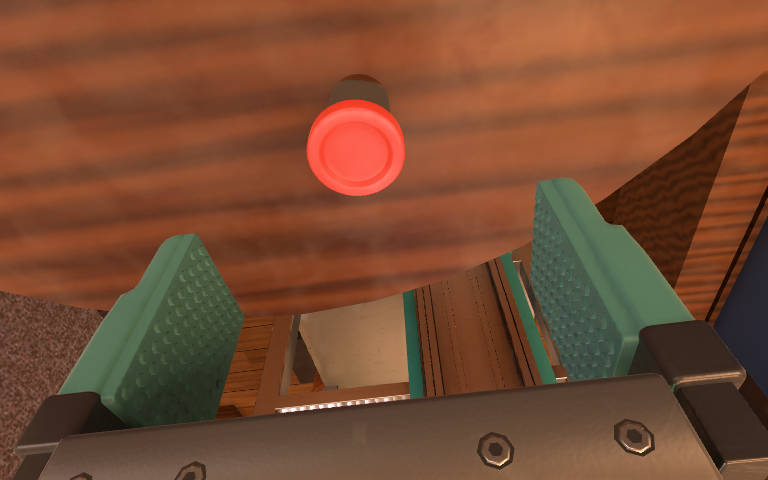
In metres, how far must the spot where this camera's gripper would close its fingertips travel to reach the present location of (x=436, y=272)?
0.17

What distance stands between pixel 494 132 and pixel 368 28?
0.276 feet

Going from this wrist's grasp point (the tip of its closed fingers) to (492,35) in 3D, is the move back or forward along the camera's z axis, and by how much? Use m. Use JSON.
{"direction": "forward", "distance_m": 0.069}

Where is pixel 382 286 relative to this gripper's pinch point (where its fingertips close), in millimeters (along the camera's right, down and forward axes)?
(2, 28, 174)

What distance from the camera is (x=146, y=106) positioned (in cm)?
21.9

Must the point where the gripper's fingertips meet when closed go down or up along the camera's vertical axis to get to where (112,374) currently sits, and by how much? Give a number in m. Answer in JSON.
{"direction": "down", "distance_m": 0.022}

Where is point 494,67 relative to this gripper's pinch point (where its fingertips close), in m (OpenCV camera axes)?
(0.057, -0.089, 0.079)

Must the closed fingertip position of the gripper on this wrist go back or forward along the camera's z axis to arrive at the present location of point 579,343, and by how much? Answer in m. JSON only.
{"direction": "back", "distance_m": 0.033}

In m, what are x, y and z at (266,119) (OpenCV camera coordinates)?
(-0.061, -0.063, 0.225)

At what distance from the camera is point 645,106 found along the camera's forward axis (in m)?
0.22

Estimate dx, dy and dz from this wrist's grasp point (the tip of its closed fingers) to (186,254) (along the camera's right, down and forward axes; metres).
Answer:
(-0.050, -0.001, -0.015)

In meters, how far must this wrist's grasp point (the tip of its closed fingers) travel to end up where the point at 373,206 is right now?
0.13

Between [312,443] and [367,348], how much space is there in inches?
38.58

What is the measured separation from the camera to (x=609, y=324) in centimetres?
8.0

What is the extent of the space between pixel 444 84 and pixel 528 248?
71.1cm

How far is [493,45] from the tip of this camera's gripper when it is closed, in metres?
0.13

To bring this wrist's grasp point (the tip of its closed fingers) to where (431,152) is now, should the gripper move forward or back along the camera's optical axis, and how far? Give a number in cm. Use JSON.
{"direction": "forward", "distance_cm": 10.7}

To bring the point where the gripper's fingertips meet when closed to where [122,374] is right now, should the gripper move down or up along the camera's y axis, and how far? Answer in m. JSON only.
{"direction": "down", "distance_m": 0.022}

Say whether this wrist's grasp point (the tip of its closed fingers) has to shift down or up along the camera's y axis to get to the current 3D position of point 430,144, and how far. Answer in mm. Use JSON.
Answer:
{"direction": "up", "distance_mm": 57}

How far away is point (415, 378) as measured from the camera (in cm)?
68.3
